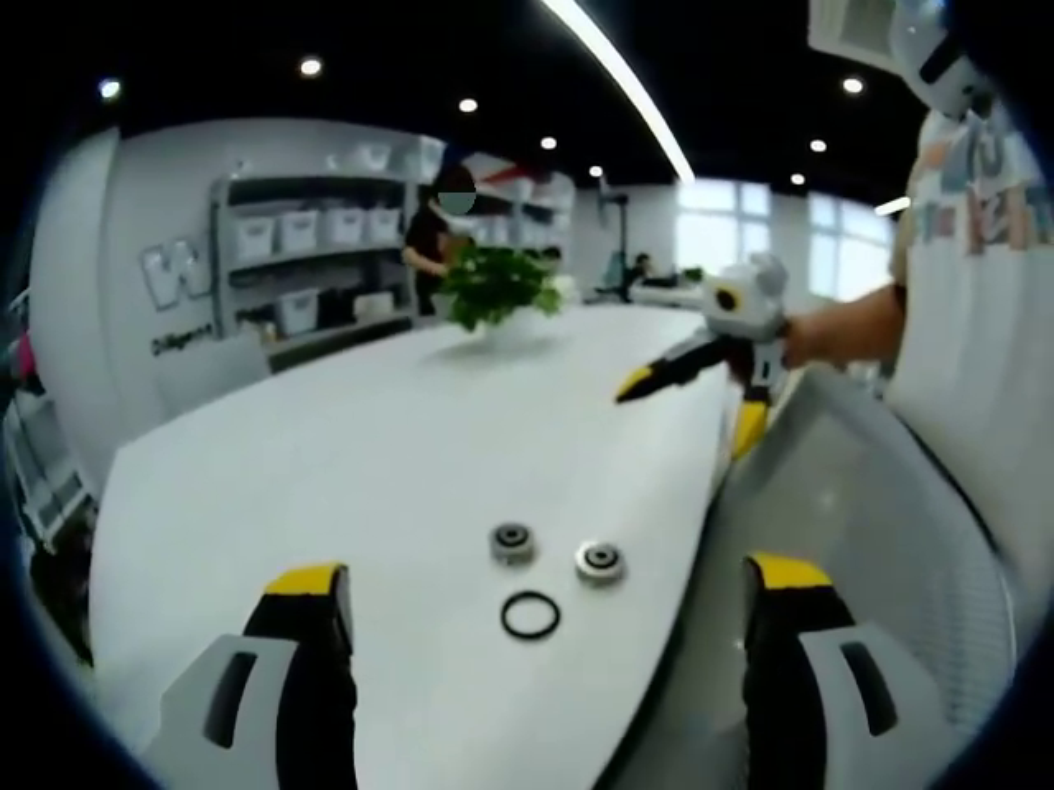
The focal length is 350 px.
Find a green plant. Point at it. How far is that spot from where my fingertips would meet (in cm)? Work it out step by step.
Where the fingertips would meet: pixel (550, 568), depth ≈ 11.6 cm
Green plant: pixel (491, 283), depth ≈ 86.2 cm
Forward = object depth - fingertip depth = 86.2 - 11.6 = 74.6 cm
Right of the fingertips ≈ -13.0 cm
Down from the fingertips ≈ -37.0 cm
Distance = sqrt(forward^2 + right^2 + down^2) = sqrt(74.6^2 + (-13.0)^2 + (-37.0)^2) = 84.3 cm
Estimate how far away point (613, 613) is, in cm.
23.8
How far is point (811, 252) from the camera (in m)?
3.38
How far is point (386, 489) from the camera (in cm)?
39.3
